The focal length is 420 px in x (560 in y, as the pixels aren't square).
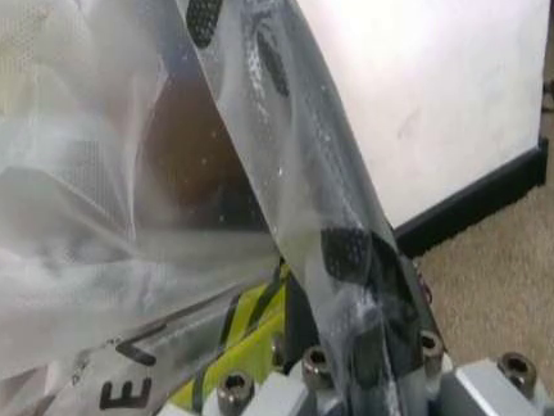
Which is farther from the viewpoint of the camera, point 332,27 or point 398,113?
point 398,113

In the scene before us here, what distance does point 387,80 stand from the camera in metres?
0.433

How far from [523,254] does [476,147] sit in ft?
0.386

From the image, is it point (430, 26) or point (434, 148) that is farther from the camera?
point (434, 148)

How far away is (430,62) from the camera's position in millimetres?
436

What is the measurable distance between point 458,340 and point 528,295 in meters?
0.093

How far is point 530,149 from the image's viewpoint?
52.9 cm

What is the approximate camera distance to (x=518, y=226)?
525 millimetres

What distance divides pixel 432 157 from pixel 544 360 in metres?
0.206

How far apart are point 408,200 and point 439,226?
62 mm

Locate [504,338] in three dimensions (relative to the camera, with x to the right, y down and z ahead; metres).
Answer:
(0.258, 0.110, 0.453)

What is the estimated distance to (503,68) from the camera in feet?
1.513

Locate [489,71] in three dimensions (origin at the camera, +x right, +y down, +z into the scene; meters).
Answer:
(0.236, -0.113, 0.459)

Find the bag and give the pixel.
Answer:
(326,245)

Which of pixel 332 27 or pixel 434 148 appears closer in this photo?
pixel 332 27

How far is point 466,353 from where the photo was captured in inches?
18.11

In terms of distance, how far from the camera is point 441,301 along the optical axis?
506 mm

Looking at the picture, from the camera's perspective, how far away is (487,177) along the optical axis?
0.527m
